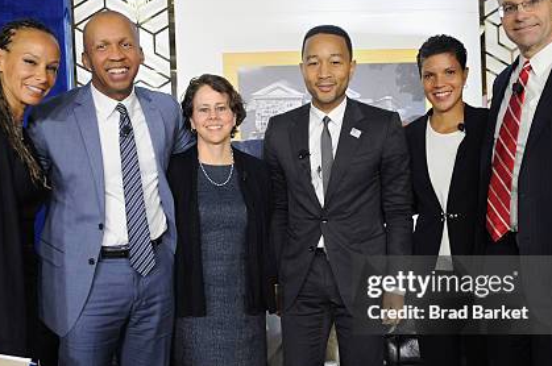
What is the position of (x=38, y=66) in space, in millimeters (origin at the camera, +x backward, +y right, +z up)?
(-2390, -748, 367)

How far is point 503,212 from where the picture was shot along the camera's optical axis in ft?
7.80

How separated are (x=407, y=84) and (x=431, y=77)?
176 cm

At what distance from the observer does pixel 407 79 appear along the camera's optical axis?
4.66 m

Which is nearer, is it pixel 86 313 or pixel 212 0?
pixel 86 313

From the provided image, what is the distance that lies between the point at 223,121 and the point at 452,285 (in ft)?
3.44

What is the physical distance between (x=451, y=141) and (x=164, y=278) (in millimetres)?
1194

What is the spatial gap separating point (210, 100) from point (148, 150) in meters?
0.29

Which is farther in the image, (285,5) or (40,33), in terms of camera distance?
(285,5)

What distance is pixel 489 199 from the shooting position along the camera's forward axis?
8.03 feet

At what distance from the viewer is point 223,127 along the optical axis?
275 cm

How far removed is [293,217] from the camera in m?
2.77

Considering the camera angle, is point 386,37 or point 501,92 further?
point 386,37

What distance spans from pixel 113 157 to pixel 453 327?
140cm

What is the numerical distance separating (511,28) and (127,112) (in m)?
1.33

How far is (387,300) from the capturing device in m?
2.71

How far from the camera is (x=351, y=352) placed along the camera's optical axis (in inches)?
107

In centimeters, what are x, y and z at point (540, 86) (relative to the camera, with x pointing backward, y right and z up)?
(-238, 84, 31)

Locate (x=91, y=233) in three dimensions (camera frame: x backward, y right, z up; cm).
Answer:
(-250, -61, -17)

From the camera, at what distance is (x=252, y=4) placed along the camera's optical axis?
4676 mm

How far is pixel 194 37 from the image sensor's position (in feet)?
15.3
